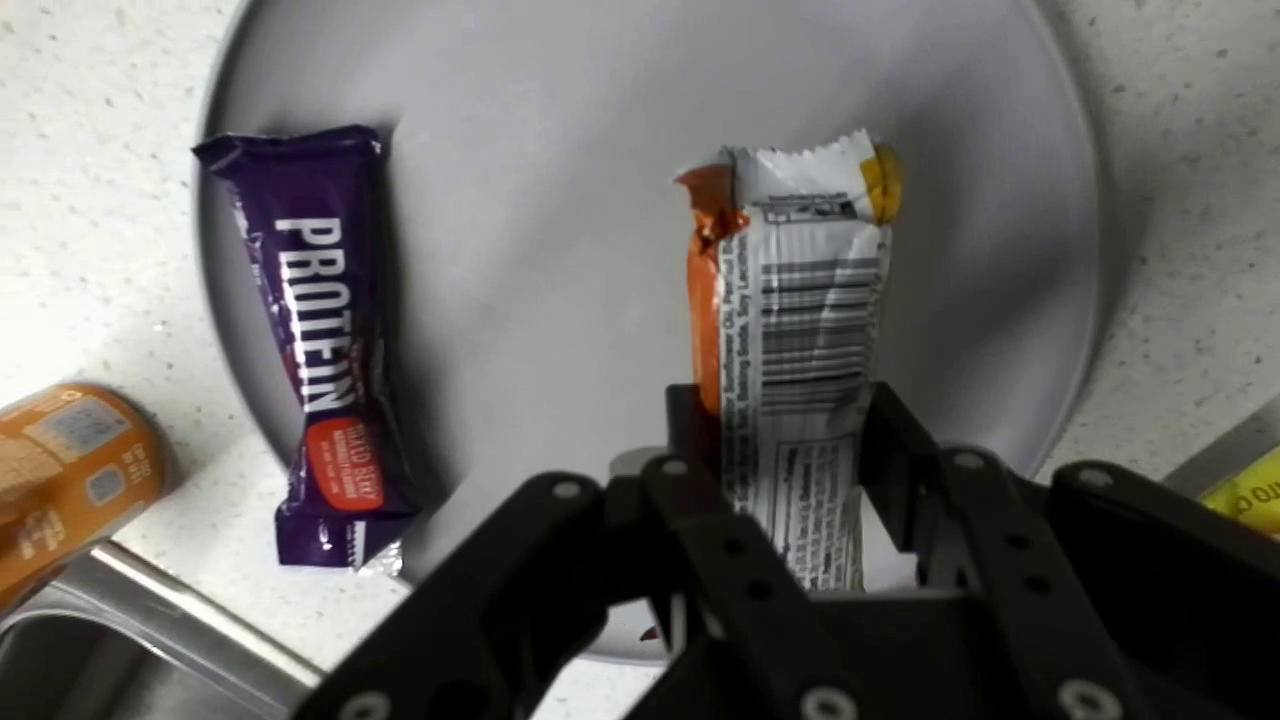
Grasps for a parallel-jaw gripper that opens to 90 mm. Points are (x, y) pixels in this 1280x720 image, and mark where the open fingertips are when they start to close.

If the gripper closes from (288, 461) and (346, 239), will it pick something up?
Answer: No

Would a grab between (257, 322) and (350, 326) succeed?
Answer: No

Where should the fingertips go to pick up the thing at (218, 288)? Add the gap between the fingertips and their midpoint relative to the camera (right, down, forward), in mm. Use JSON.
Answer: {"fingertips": [[205, 356], [420, 361]], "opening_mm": 76, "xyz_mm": [-111, 2, 241]}

